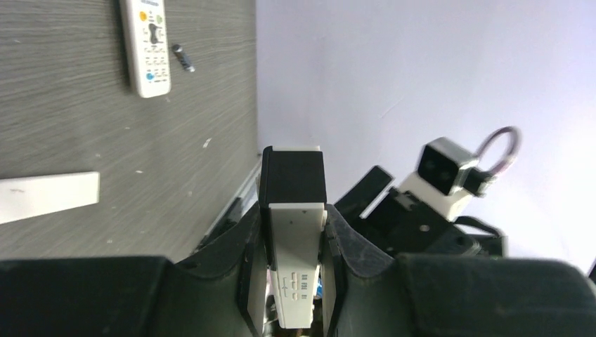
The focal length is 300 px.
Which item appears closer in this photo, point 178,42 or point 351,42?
point 178,42

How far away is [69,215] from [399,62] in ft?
2.214

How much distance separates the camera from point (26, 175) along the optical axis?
0.208 m

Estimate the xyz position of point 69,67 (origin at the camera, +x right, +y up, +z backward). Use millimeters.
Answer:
(-177, 79, -233)

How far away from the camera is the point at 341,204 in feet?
0.940

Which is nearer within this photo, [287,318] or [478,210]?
[287,318]

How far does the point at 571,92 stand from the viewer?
66.7 cm

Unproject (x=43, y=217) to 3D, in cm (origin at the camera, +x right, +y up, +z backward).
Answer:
(-18.9, -3.6, -22.4)

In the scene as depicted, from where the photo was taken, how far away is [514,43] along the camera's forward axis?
64.4 centimetres

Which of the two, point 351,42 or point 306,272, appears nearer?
point 306,272

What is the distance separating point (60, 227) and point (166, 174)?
148mm

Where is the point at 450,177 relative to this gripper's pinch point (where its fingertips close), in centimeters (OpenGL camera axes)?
(13.9, 1.1, -11.9)

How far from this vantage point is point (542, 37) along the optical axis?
0.633 meters

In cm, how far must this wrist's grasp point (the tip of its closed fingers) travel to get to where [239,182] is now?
53.9

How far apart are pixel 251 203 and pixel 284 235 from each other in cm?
65.2

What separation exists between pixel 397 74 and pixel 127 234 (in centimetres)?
63.4

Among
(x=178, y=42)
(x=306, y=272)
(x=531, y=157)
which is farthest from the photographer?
(x=531, y=157)

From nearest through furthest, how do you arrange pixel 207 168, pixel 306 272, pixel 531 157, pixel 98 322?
pixel 98 322 < pixel 306 272 < pixel 207 168 < pixel 531 157

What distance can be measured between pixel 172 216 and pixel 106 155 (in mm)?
148

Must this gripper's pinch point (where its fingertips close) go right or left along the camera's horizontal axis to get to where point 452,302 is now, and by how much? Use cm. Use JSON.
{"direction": "right", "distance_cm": 1.9}

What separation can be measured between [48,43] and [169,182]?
206mm

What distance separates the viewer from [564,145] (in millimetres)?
715

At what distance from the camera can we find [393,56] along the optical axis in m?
0.689

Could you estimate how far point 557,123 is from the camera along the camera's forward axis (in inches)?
27.43

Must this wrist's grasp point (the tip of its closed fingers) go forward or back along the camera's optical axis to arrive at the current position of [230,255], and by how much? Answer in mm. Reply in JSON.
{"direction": "back", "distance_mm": 69}

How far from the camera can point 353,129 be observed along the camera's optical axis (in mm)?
772

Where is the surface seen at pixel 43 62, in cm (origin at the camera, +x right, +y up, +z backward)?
(-18.0, 7.5, -21.2)
